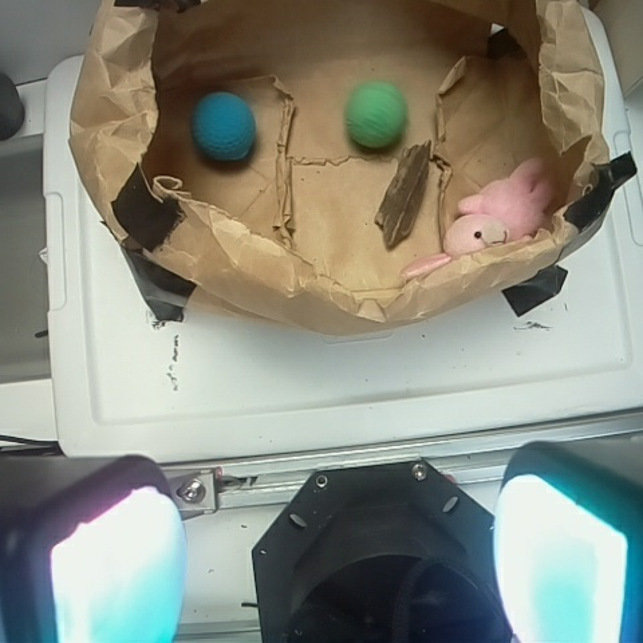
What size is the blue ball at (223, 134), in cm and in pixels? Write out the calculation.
Real size: about 4.2 cm
Edges: (223, 93), (223, 160)
Apparent size = 160 - 93 = 67 px
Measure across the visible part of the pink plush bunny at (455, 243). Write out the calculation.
Real size: about 10.8 cm
Edges: (403, 275), (552, 185)
Apparent size = sqrt((552 - 403)^2 + (275 - 185)^2) = 174 px
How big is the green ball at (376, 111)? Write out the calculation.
Real size: about 4.1 cm
Edges: (376, 82), (376, 148)
Apparent size = 148 - 82 = 66 px
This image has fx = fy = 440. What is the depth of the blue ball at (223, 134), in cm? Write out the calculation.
Depth = focal length * real size / apparent size = 440 * 4.2 / 67 = 27.6 cm
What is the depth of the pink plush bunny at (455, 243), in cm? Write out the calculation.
Depth = focal length * real size / apparent size = 440 * 10.8 / 174 = 27.3 cm
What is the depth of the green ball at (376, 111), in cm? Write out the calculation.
Depth = focal length * real size / apparent size = 440 * 4.1 / 66 = 27.3 cm
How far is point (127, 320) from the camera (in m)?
0.300
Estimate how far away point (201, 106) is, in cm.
27.7
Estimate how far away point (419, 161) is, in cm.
28.5
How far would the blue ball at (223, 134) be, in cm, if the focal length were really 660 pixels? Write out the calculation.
Depth = focal length * real size / apparent size = 660 * 4.2 / 67 = 41.4 cm
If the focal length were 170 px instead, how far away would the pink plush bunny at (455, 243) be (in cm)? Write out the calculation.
Depth = focal length * real size / apparent size = 170 * 10.8 / 174 = 10.6 cm
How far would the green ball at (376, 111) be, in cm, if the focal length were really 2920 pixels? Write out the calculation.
Depth = focal length * real size / apparent size = 2920 * 4.1 / 66 = 181.4 cm
